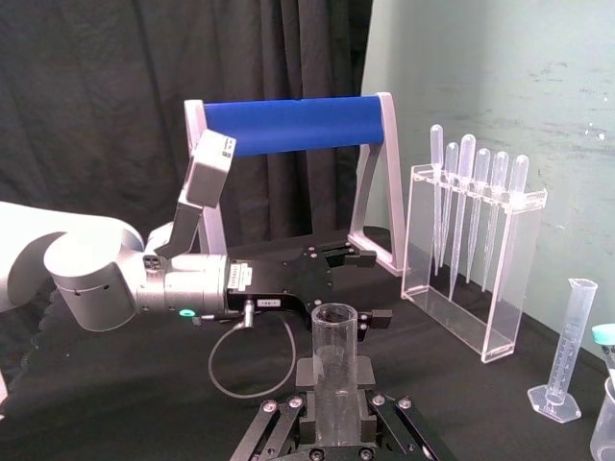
How much distance separates the camera from the spot at pixel (567, 239)? [centimetres] Return JSON.
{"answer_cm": 71.1}
farther from camera: the spot at pixel (299, 436) or the spot at pixel (101, 21)? Return JSON.
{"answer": "spot at pixel (101, 21)"}
The spot at pixel (218, 362) closer than the spot at pixel (406, 269)? Return JSON.
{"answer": true}
Not the pixel distance, the real one: how far is the spot at pixel (299, 436) from the spot at pixel (218, 362)? [centimetres] Return JSON.
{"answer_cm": 31.7}
Is the spot at pixel (43, 196) more than 58 centimeters from where the picture was taken? Return JSON.
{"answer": true}
Taking depth into account, what's the distance between the spot at pixel (567, 239) and the spot at pixel (43, 196)? [centimetres] Return JSON.
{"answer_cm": 131.8}
How much distance separates the camera from the spot at pixel (296, 34)? [centimetres] Return JSON.
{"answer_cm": 87.4}
